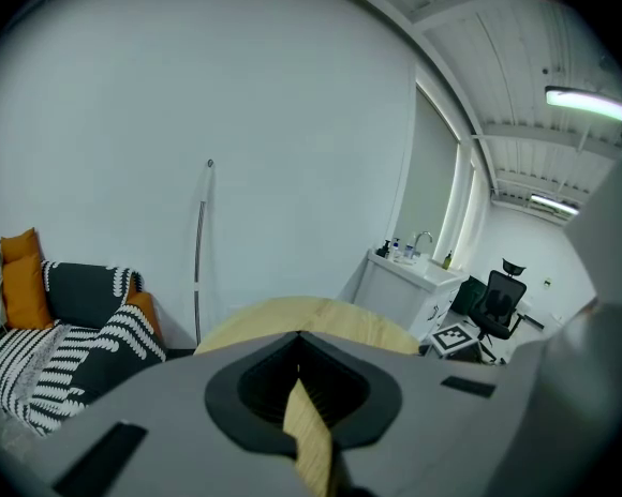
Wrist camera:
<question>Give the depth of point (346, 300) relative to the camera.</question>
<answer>119.1 centimeters</answer>
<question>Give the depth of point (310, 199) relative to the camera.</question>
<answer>80.4 centimeters</answer>
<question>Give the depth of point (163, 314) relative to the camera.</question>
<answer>61.8 centimeters</answer>
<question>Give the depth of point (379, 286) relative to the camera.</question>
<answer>104.9 centimeters</answer>
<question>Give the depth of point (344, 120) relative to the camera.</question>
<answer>74.3 centimeters</answer>
